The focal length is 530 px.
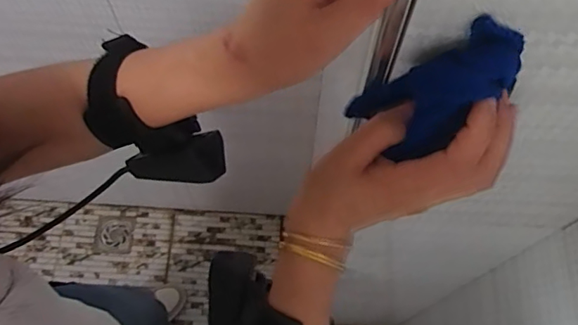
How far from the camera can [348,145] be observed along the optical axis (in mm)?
305

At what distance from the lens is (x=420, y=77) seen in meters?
0.28

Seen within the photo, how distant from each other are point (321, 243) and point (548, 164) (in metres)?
0.20

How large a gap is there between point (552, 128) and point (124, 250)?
1.28 meters

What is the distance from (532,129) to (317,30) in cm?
19.5

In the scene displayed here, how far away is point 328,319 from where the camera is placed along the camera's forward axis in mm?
359

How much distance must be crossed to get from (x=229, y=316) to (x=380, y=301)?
1.00m

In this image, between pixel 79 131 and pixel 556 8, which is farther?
pixel 79 131

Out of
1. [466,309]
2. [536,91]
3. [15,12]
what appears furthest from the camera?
[466,309]

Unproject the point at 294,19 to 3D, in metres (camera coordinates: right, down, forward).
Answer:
(0.003, -0.066, 0.244)

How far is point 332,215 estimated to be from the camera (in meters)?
0.32

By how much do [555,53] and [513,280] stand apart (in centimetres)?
45.2

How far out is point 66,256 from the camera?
1.42m

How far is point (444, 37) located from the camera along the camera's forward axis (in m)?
0.27

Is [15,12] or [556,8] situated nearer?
[556,8]

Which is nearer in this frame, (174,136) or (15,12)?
(174,136)

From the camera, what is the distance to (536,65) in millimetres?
294

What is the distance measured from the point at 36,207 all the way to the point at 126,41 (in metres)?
1.29

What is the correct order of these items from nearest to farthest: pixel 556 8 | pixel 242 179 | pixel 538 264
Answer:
1. pixel 556 8
2. pixel 538 264
3. pixel 242 179

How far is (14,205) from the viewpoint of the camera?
4.694 ft

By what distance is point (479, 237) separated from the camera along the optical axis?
586 millimetres

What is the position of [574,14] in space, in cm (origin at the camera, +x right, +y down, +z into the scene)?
(13.7, -7.1, 25.4)

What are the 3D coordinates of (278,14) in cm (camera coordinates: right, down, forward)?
(-0.5, -6.9, 24.7)
